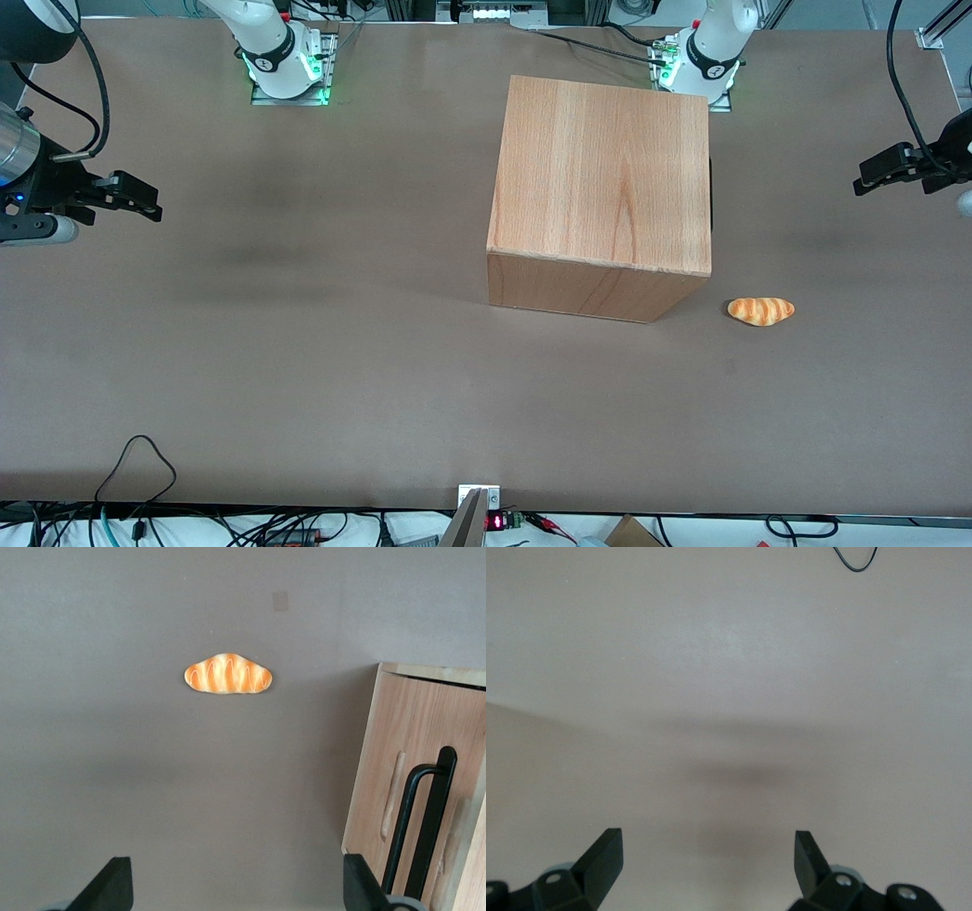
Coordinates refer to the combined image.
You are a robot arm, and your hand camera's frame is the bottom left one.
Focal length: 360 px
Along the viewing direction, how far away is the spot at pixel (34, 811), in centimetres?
Roughly 65.3 centimetres.
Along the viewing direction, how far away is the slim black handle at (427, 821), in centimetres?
Roughly 35.3 centimetres.
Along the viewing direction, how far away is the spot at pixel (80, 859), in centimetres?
Roughly 66.8 centimetres.
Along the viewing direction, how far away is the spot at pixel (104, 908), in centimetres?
Roughly 12.4 centimetres.
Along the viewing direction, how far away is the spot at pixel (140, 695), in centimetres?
Roughly 60.1 centimetres.
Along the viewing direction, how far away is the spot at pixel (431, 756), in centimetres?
Roughly 36.7 centimetres.
